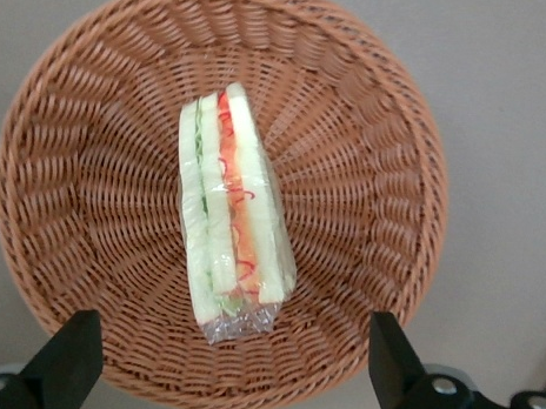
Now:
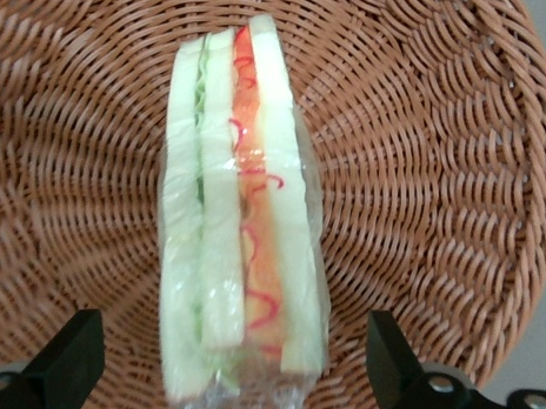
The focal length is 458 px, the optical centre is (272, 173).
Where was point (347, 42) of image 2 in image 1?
[296, 92]
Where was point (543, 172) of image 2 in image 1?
[428, 170]
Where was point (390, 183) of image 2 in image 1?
[337, 185]
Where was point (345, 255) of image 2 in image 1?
[312, 238]
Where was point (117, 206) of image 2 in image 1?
[149, 219]
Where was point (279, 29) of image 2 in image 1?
[248, 89]
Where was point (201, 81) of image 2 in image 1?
[198, 133]
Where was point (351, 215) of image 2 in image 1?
[312, 210]
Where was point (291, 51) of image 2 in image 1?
[257, 102]
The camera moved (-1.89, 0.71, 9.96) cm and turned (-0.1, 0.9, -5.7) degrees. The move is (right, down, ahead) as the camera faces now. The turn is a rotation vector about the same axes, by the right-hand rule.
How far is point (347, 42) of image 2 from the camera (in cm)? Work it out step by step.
Match in image 1: (296, 92)
Lens distortion: small
Without the rotation = (296, 92) rotated by (0.1, -0.9, 5.7) degrees = (297, 94)
Shift in y = 94 - 42 = 52 px
Pixels from centre = 94 - 173 = -79 px
Depth = (focal length * move down - pixels from centre * move ahead) / shift = (458 * 0.71 - (-79) * 9.96) / 52 = (325.18 - (-786.84)) / 52 = 1112.02 / 52 = 21.4 cm
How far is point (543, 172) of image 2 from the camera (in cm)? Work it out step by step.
Match in image 1: (428, 170)
Lens distortion: small
Without the rotation = (428, 170) rotated by (0.1, -0.9, 5.7) degrees = (420, 184)
Shift in x = 420 - 543 = -123 px
Pixels from centre = 420 - 272 = 148 px
Depth = (focal length * move right - pixels from centre * move ahead) / shift = (458 * (-1.89) - 148 * 9.96) / (-123) = (-865.62 - 1474.08) / (-123) = -2339.7 / (-123) = 19.0 cm
